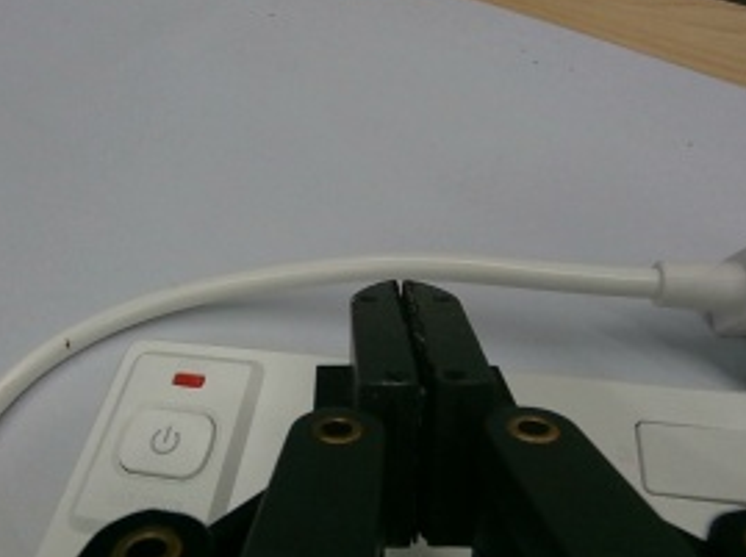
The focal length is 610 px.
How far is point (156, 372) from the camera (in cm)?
12.7
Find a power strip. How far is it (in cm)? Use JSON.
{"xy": [714, 453], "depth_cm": 10.6}
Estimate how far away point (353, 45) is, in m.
0.249
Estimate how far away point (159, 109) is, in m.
0.234
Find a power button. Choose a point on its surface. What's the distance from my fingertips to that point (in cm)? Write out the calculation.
Where the fingertips would meet: pixel (396, 328), depth: about 11.2 cm
Power button: pixel (167, 439), depth: about 11.7 cm
Ahead = object depth - fingertip depth = 11.7 - 11.2 = 0.5 cm
Right of the fingertips: about -4.4 cm
Down from the fingertips: about 2.2 cm
Distance = sqrt(ahead^2 + right^2 + down^2) = sqrt(0.5^2 + (-4.4)^2 + 2.2^2) = 4.9 cm
